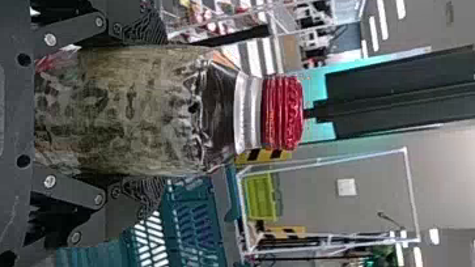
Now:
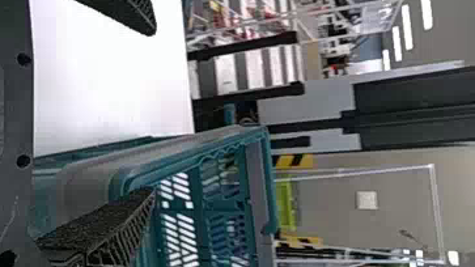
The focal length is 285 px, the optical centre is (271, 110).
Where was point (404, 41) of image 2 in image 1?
[381, 30]
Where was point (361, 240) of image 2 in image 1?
[343, 225]
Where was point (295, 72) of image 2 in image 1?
[274, 66]
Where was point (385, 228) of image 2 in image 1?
[365, 212]
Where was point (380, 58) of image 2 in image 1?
[358, 48]
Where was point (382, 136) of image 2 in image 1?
[355, 123]
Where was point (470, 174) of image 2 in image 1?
[441, 155]
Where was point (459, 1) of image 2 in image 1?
out of view
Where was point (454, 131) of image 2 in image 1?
[422, 115]
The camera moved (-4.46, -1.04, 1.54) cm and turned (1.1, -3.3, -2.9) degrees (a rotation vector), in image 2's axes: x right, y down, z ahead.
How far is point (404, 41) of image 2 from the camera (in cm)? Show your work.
Match in image 1: (381, 30)
Lens distortion: small
With the camera's turn undone = (381, 30) rotated by (-1.1, 3.3, 2.9) degrees = (404, 40)
Shift in y = 40 − 41 = -1 px, too small to triangulate
Depth by eye ≈ 616.5 cm
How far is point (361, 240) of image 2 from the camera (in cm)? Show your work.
Match in image 1: (343, 225)
Lens distortion: small
With the camera's turn undone = (343, 225) rotated by (-1.1, 3.3, 2.9) degrees = (355, 237)
Shift in x = 355 − 361 = -6 px, too small to triangulate
Depth by eye ≈ 207.6 cm
